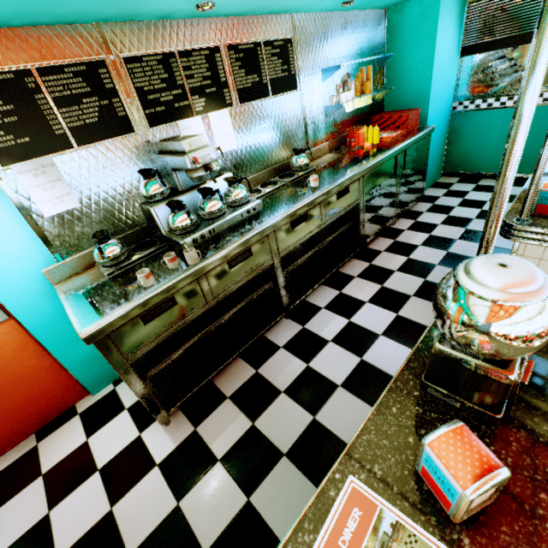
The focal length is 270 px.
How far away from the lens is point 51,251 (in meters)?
2.04

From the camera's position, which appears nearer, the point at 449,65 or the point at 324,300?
the point at 324,300

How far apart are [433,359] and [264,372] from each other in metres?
1.85

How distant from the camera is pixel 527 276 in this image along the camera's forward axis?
621 millimetres

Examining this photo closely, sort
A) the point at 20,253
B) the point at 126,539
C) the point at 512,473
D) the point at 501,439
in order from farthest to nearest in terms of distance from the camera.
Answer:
the point at 20,253, the point at 126,539, the point at 501,439, the point at 512,473

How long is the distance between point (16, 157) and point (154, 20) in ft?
4.66

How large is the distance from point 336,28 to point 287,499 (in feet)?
15.5

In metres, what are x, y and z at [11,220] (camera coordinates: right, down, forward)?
(-1.80, -0.37, 1.88)

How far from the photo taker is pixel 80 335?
1.56m

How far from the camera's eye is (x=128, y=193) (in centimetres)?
230

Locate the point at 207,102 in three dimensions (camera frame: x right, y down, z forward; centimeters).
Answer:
(-61, -158, 252)

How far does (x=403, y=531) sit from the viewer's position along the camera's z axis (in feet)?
2.18

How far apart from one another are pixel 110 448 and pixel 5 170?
2.13 m

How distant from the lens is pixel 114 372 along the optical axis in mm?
2701

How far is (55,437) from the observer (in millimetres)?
2352

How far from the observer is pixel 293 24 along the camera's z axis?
2.90 m

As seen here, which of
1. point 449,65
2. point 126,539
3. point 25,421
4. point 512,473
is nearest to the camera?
point 512,473

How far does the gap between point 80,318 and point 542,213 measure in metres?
2.84

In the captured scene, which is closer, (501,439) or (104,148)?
(501,439)

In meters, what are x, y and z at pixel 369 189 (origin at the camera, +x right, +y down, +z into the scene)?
(1.16, -1.03, 3.33)

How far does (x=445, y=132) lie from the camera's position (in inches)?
191

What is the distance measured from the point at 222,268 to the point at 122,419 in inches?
63.1
